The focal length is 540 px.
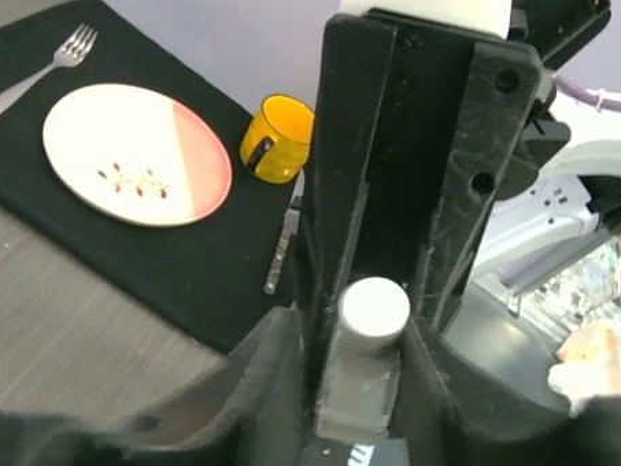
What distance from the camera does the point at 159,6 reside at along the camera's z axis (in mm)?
796

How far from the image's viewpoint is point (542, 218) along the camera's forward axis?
48.9cm

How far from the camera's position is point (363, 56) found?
16.8 centimetres

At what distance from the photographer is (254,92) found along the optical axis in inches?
32.57

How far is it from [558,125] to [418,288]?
0.215 meters

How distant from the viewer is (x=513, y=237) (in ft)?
1.623

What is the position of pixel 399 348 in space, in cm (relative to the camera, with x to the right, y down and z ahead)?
(1.8, 2.4, 10.8)

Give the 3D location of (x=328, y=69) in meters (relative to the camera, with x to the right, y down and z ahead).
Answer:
(0.006, -0.051, 0.171)

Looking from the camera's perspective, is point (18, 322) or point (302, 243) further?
point (18, 322)

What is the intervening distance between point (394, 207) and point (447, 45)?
60 mm

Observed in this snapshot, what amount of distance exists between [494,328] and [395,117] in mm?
684

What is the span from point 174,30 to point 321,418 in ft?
2.539

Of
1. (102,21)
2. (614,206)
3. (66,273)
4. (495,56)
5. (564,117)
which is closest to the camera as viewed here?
(495,56)

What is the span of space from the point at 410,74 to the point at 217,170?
53.1 cm

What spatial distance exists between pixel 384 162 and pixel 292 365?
0.105 meters

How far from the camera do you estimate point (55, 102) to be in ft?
2.103

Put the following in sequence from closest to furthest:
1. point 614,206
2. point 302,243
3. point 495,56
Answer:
point 495,56 < point 302,243 < point 614,206

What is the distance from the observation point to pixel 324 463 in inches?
21.10

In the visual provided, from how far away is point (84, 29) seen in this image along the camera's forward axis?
727 millimetres

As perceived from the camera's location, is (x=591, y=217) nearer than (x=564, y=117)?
No

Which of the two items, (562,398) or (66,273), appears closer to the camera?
(66,273)

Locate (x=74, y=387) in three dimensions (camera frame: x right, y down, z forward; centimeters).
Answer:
(-20.2, 13.3, 47.7)

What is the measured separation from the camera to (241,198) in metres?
0.693
